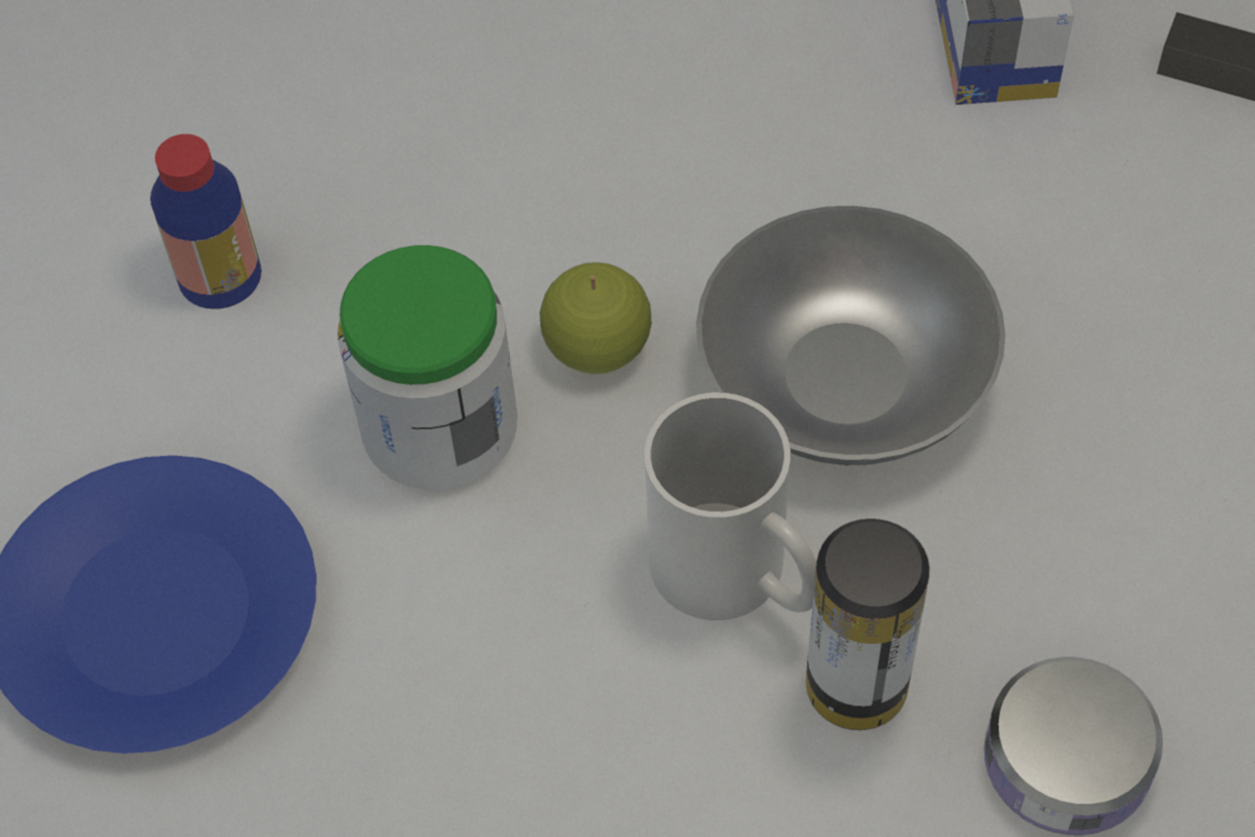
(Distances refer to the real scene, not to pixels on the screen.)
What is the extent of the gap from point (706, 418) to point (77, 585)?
1.153 feet

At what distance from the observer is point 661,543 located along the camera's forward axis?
1.127 m

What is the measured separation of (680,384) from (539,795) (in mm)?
258

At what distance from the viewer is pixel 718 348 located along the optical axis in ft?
4.028

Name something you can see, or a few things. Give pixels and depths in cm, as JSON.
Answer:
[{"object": "can", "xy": [865, 622], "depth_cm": 102.7}, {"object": "plate", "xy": [152, 604], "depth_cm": 117.9}]

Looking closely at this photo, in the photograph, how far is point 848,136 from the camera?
4.399ft

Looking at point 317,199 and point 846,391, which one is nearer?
point 846,391

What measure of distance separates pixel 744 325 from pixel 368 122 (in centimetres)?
28.2

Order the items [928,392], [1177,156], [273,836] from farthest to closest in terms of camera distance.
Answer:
[1177,156] → [928,392] → [273,836]

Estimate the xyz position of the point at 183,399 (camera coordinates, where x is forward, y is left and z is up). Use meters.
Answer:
(1.253, 0.251, 0.011)

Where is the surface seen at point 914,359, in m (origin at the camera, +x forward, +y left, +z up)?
(1.248, -0.162, 0.033)

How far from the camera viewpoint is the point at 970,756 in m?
1.124

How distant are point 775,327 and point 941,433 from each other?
135mm

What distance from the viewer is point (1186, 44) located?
4.390 ft

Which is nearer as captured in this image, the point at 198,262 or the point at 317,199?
the point at 198,262

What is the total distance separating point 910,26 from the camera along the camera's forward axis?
4.548 ft

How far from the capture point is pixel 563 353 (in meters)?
1.223

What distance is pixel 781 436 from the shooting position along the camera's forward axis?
3.606 ft
